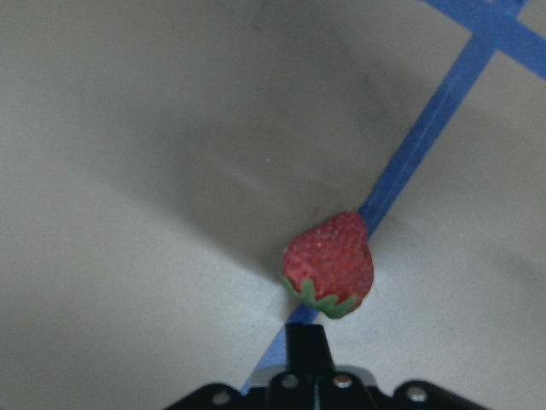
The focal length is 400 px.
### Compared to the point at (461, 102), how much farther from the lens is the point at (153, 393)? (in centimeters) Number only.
4.3

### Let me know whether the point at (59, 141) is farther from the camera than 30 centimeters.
No

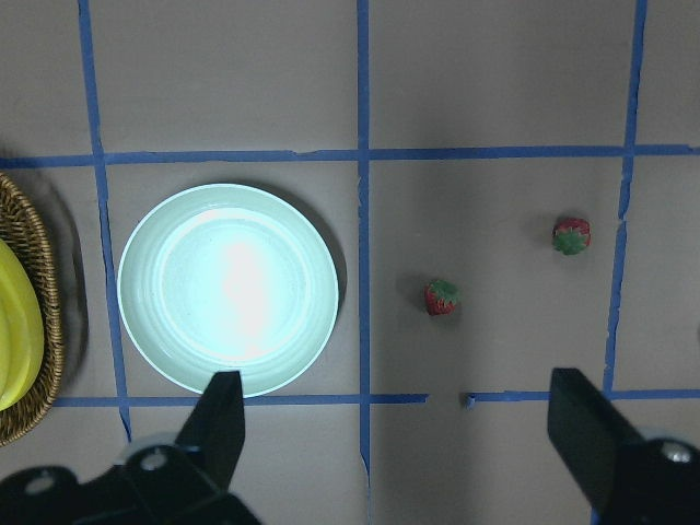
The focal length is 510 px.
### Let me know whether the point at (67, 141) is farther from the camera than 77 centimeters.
No

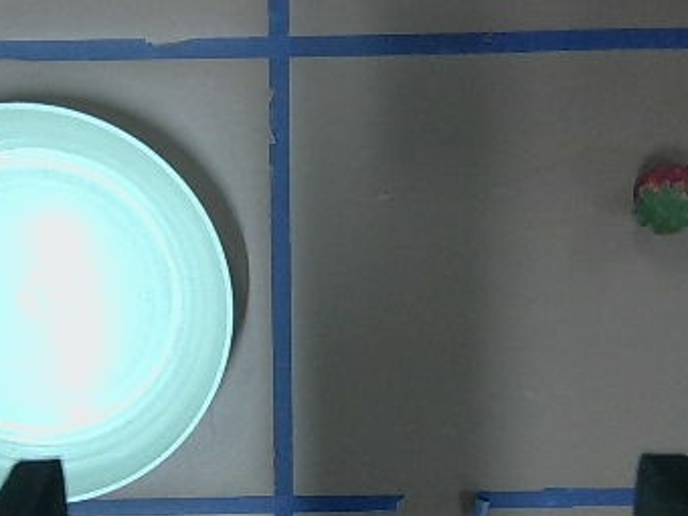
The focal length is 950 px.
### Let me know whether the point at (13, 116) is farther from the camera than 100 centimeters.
No

